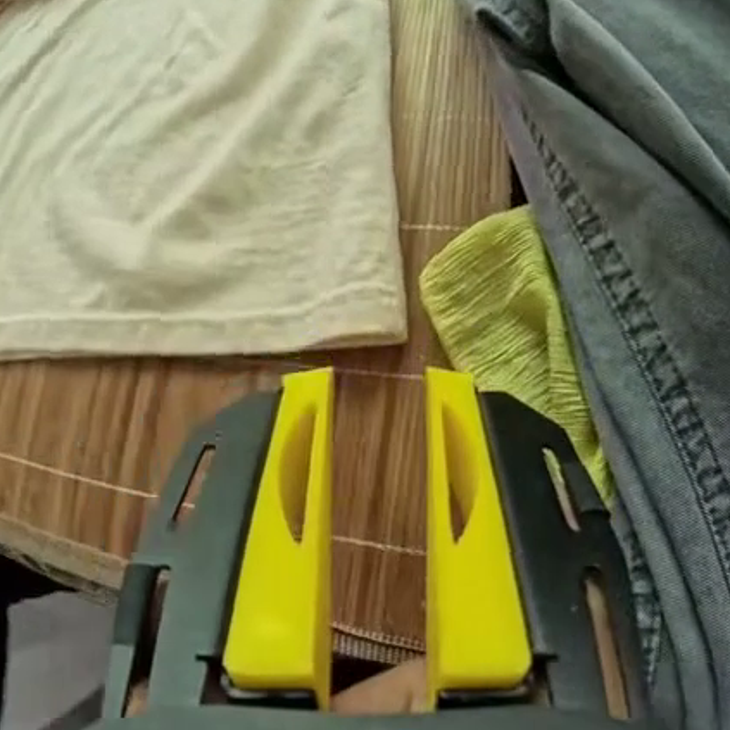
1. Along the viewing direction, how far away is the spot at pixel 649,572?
13.5 centimetres
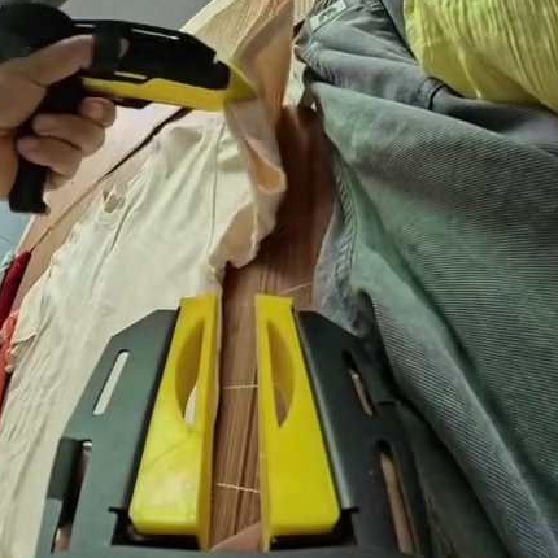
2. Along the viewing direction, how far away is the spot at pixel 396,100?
14.4 centimetres
